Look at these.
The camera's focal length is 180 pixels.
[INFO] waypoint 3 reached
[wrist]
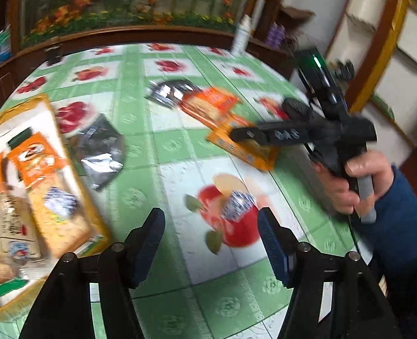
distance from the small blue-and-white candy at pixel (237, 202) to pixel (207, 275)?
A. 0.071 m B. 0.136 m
A.
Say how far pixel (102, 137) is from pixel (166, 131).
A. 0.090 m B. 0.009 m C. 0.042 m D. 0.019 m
A.
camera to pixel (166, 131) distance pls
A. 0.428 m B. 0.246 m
B.
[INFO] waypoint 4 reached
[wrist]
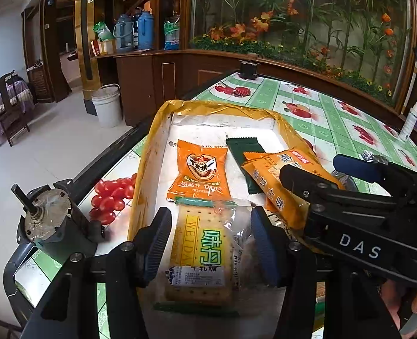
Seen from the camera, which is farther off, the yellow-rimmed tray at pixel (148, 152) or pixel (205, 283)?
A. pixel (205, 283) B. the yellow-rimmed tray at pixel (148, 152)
B.
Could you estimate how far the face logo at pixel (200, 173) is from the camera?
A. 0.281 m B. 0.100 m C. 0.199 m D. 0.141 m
C.
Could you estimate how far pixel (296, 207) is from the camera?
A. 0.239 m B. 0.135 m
B.
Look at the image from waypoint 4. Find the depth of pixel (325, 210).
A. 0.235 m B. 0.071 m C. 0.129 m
B.
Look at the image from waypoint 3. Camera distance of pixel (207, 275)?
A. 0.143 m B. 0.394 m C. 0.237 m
A.
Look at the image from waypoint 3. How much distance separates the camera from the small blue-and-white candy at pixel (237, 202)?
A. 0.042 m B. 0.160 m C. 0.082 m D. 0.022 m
B.
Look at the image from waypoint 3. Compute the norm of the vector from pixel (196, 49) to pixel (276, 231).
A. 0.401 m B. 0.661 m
B.
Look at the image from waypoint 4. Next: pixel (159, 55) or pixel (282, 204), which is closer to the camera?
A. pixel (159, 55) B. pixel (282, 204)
B.
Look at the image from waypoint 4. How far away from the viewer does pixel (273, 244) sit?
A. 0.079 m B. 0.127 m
A.
